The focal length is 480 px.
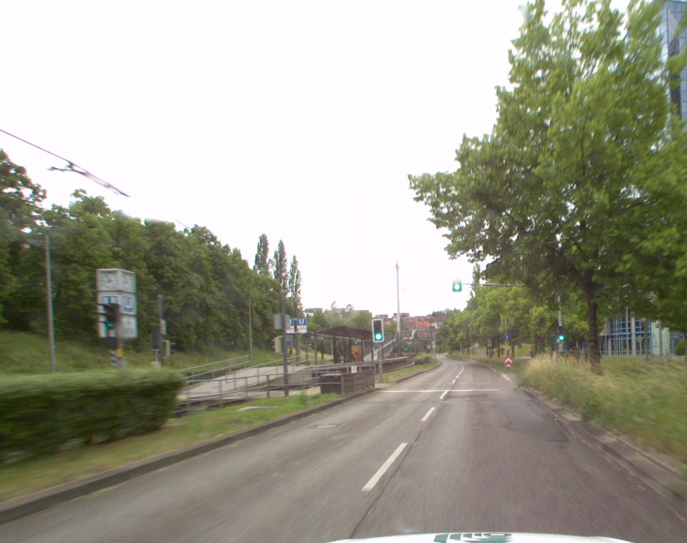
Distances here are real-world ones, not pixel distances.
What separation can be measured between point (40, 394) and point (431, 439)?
6.01 metres

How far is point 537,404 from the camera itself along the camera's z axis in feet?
44.4

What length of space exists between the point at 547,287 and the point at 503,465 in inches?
437

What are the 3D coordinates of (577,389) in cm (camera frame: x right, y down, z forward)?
(527, 256, 970)

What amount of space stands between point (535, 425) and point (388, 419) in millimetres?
3944

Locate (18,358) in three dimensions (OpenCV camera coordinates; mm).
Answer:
(-21311, 6324, 38863)

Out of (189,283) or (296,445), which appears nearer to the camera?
(296,445)

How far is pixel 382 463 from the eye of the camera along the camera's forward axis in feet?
22.1

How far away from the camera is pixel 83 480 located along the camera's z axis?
6.45 metres

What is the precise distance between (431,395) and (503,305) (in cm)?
2195

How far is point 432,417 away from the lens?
11964mm

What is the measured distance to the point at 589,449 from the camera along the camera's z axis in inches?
262

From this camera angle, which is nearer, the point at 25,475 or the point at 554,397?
the point at 25,475

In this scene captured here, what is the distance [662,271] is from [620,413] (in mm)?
5663

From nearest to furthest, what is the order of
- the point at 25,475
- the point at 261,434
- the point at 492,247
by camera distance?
the point at 25,475
the point at 261,434
the point at 492,247

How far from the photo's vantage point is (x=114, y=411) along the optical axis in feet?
31.5

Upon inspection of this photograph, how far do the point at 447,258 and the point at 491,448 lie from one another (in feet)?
24.6

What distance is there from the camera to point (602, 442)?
648 centimetres

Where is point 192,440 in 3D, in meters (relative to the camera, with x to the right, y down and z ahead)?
(-2.56, 2.97, 9.04)

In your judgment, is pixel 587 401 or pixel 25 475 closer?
pixel 25 475

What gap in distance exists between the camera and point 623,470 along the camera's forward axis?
5.17m

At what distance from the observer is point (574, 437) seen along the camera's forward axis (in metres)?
7.73

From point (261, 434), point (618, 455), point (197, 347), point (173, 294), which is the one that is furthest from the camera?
point (197, 347)
